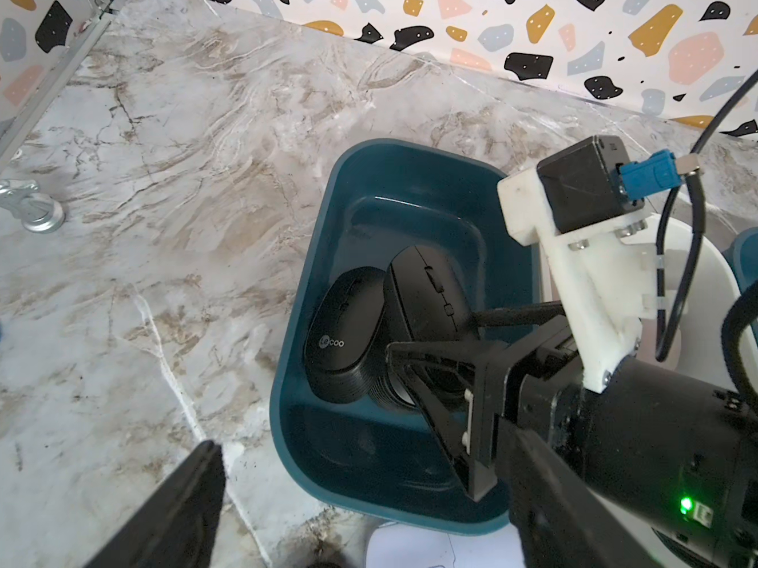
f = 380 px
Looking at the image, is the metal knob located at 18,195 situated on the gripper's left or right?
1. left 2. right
1
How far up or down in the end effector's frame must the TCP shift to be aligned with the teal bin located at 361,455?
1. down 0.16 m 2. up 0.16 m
1
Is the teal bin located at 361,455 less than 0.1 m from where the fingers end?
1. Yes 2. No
2
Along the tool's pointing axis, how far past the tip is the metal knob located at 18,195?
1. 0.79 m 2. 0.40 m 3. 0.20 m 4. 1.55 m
3
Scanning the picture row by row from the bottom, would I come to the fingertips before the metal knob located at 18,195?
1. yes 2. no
1
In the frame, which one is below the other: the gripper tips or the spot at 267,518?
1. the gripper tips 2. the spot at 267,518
2
